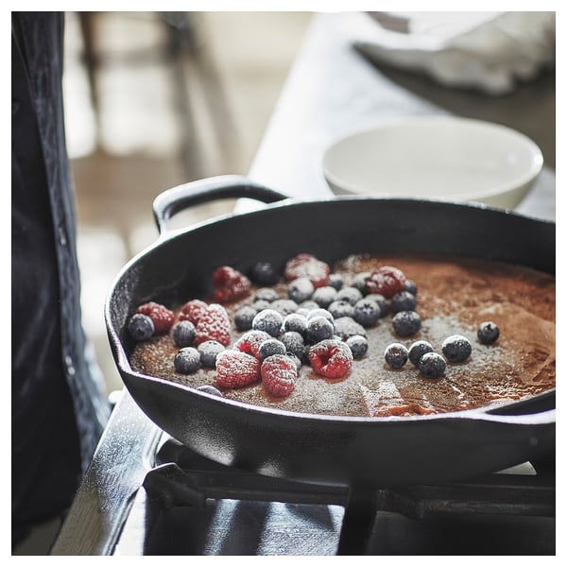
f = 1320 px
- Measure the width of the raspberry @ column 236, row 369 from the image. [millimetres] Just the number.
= 19
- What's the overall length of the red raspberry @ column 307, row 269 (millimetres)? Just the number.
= 27
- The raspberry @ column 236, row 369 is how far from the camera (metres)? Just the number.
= 0.71
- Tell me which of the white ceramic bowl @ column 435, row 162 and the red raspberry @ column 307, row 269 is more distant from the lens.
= white ceramic bowl
